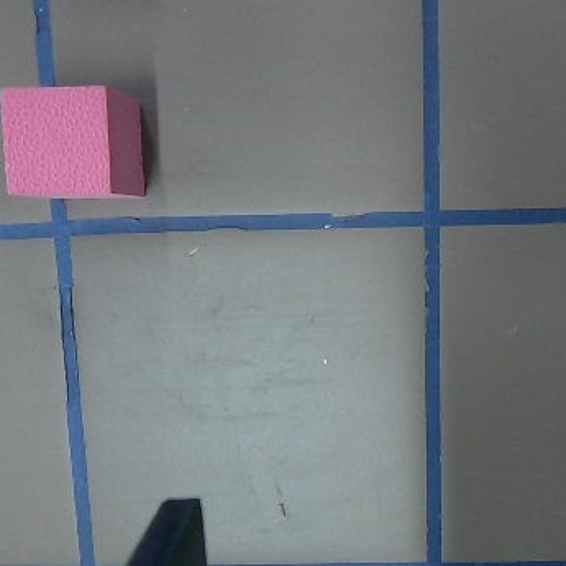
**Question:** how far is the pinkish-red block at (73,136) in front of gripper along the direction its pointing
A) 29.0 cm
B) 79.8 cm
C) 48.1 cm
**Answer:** A

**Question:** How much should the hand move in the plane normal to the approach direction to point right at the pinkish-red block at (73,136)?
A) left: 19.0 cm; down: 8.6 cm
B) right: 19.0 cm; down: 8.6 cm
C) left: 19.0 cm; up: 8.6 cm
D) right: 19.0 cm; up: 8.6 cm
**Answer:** C

